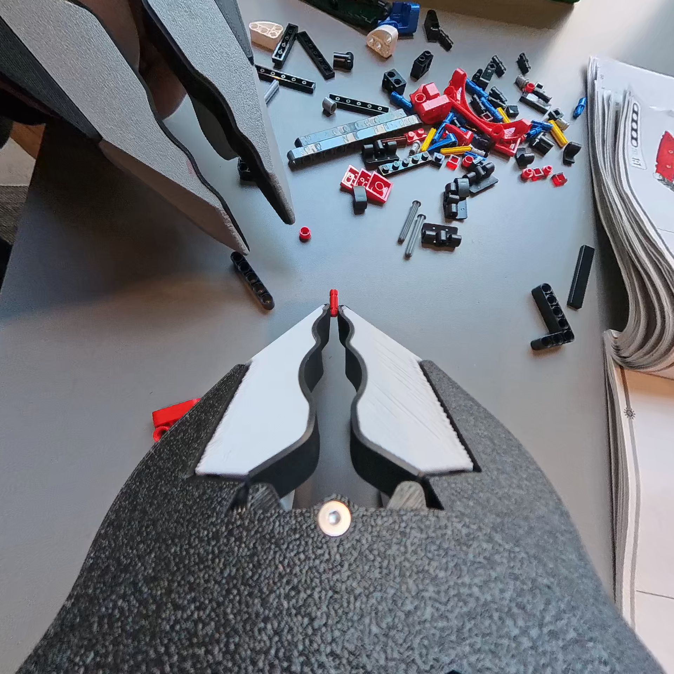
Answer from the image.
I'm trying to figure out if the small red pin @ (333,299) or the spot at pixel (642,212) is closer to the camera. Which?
The small red pin @ (333,299)
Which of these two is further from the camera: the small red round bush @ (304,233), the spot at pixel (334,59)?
The spot at pixel (334,59)
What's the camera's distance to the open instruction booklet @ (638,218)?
Around 17.4 cm
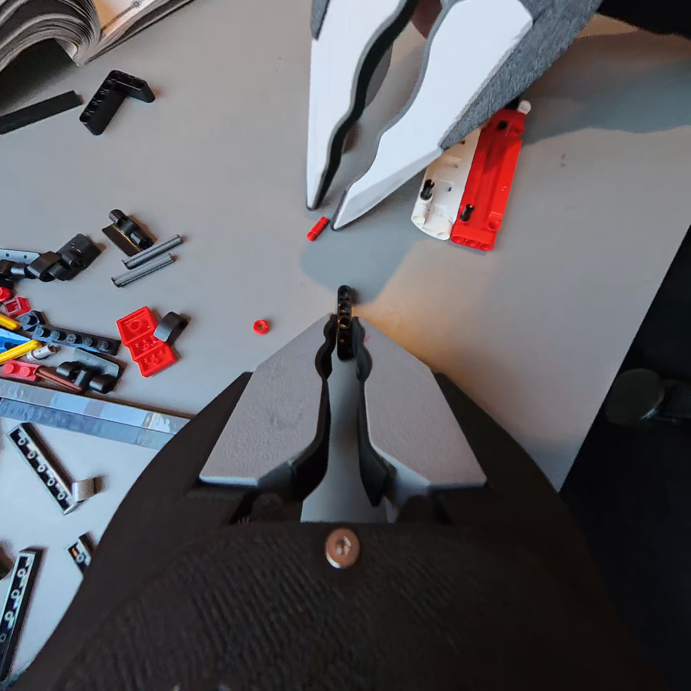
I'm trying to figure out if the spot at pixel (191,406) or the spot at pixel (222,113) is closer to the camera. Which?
The spot at pixel (191,406)
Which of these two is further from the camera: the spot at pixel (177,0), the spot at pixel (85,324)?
The spot at pixel (177,0)
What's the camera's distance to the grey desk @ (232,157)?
Around 17.0 cm
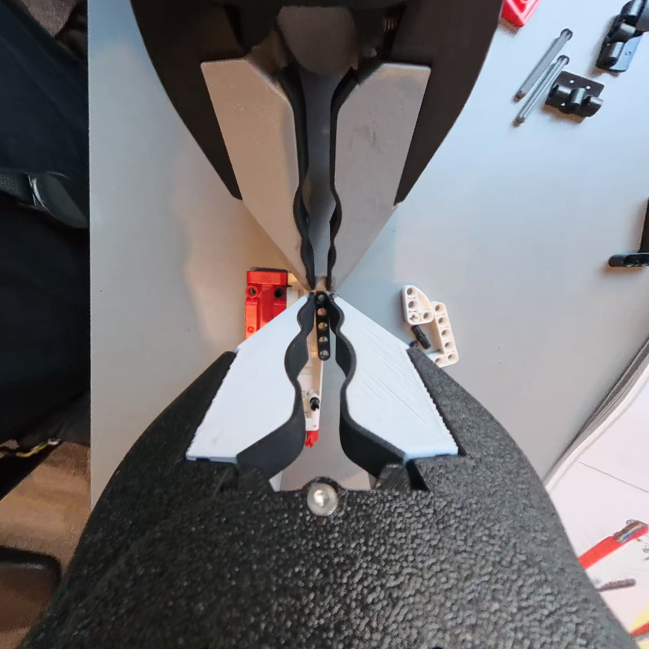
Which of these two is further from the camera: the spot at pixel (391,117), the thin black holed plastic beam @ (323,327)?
The thin black holed plastic beam @ (323,327)
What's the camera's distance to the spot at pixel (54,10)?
Around 67.1 cm
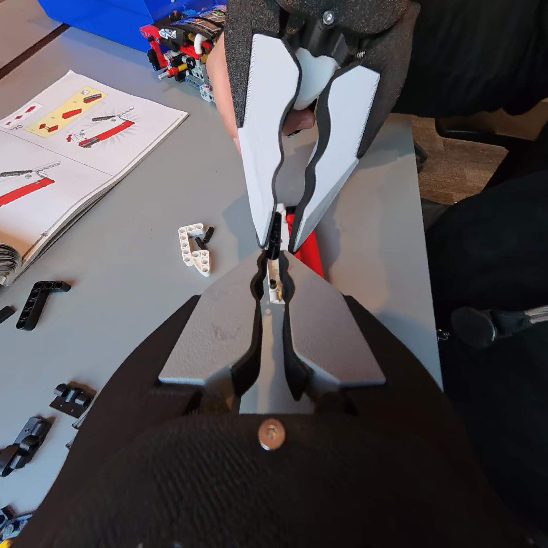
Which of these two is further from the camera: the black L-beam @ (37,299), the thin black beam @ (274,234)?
The black L-beam
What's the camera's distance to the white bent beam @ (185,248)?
Around 20.8 cm
